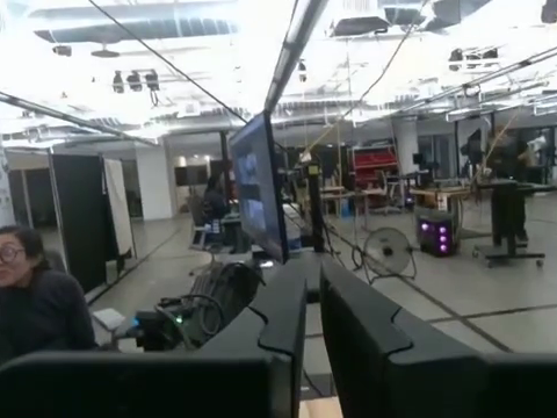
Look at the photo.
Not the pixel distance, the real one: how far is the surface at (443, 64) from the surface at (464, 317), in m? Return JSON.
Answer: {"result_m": 2.67}
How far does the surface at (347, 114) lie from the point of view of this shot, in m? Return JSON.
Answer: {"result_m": 4.35}
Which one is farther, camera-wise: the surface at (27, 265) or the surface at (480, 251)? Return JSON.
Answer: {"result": "surface at (480, 251)"}
